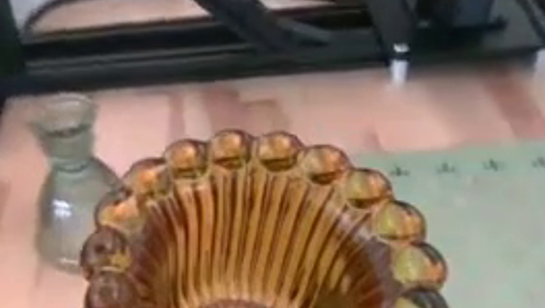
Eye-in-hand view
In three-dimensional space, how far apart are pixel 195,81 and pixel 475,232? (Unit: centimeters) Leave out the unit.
35.0

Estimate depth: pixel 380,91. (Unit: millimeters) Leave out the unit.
517

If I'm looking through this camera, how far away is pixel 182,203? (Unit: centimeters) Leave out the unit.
8.7

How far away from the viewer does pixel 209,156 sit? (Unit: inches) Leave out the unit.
3.4

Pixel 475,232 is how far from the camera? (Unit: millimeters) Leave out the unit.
214

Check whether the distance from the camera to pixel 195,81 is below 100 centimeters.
Yes.

